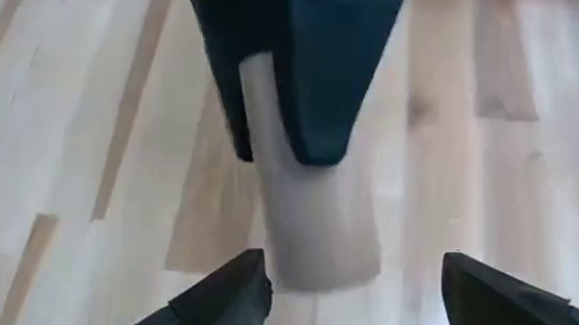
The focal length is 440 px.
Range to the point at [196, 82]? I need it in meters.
0.309 meters

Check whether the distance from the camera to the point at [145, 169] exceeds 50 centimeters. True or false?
false

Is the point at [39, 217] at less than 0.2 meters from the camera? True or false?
false

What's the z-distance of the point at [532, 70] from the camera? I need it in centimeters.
28.6 centimeters

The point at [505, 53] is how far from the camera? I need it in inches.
11.6 inches

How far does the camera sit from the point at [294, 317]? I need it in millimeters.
232 millimeters

